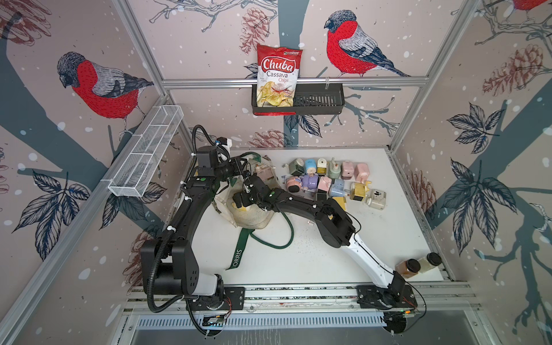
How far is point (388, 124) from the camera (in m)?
1.17
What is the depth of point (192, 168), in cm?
64.5
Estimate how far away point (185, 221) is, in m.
0.48
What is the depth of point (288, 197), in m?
0.73
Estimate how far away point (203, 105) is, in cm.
106.2
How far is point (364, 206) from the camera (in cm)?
99.0
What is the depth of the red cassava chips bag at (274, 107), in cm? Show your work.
Physical size: about 15.8 cm
Edges: (256, 107), (293, 107)
Size in the image = 293 - 256 = 37 px
Focal length: about 210 px
Depth = focal length * physical size / size in the image = 210 * 15.8 / 37 = 89.7 cm
